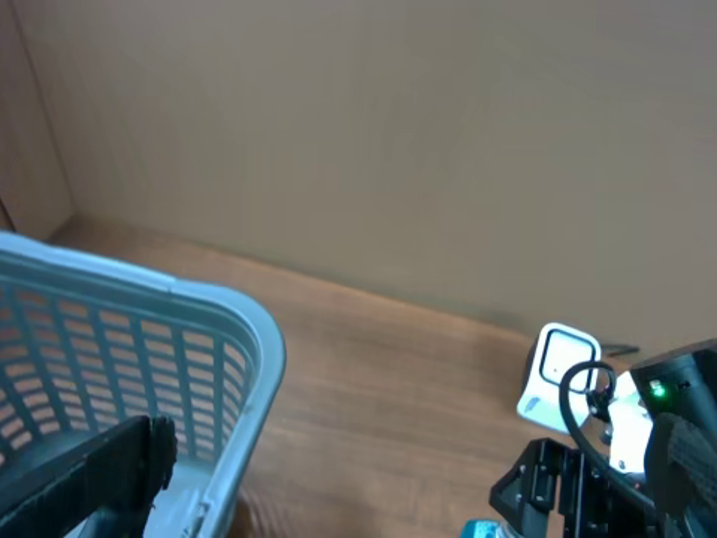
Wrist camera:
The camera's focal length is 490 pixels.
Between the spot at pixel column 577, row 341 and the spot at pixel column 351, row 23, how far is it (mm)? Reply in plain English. Straight-line distance, the spot at pixel column 351, row 23 to the spot at pixel column 577, row 341: 505 mm.
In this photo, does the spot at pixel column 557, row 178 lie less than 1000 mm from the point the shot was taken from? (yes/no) Yes
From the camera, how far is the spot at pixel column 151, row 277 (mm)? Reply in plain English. The distance between the lens and the spot at pixel column 151, row 277 is 393 mm.
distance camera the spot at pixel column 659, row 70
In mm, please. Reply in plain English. Looking through the camera, the spot at pixel column 659, row 70 is about 486 mm away.
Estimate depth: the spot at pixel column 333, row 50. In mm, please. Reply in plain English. The distance from the camera to the spot at pixel column 333, row 50 is 570 mm.
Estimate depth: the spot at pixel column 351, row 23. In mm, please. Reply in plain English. The z-distance from the camera to the spot at pixel column 351, row 23 is 544 mm.
